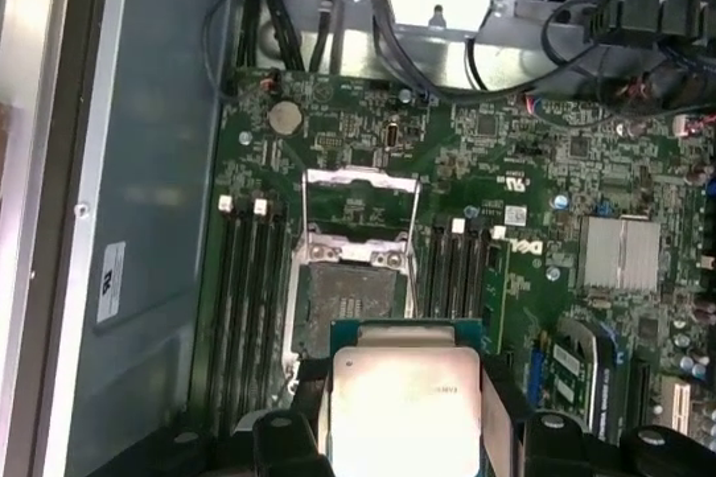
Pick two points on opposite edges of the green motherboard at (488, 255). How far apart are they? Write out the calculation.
Physical size ≈ 30.1 cm
Edge pixels: (207, 250), (701, 260)
Size in the image = √((701 − 207)² + (260 − 250)²) = 494 px
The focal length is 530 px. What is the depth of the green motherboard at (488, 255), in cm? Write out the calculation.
Depth = focal length × physical size ÷ size in the image = 530 × 30.1 ÷ 494 = 32.3 cm
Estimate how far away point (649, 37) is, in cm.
25.9
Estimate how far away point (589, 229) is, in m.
0.311
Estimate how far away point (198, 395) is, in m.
0.310
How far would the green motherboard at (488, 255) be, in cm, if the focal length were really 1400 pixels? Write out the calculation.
Depth = focal length × physical size ÷ size in the image = 1400 × 30.1 ÷ 494 = 85.3 cm
